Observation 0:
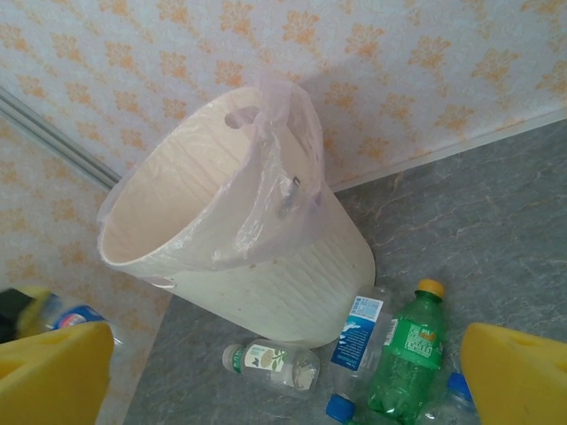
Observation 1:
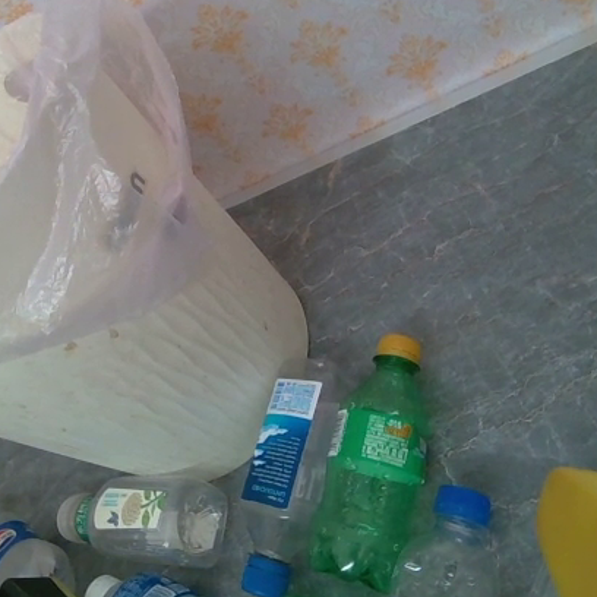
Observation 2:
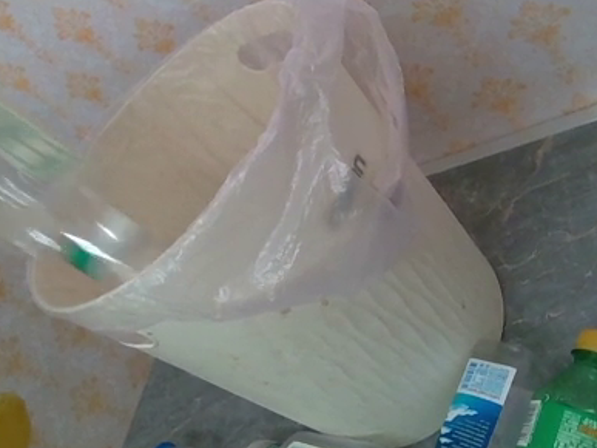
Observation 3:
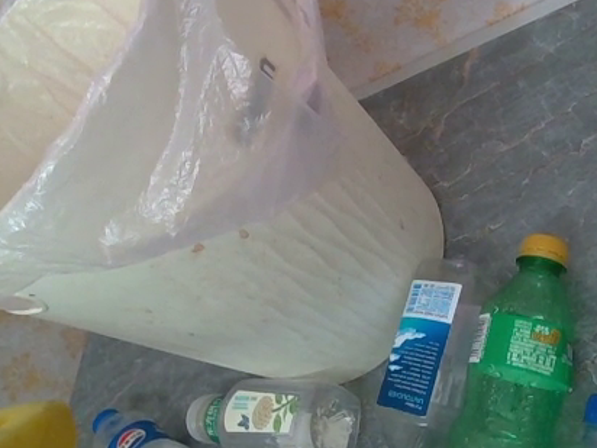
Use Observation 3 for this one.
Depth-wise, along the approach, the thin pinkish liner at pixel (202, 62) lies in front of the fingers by 0.170 m.
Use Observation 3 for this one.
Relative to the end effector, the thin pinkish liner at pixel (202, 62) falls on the left.
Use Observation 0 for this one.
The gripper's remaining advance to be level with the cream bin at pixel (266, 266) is 0.226 m.
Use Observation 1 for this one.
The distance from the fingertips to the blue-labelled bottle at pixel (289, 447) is 0.307 m.
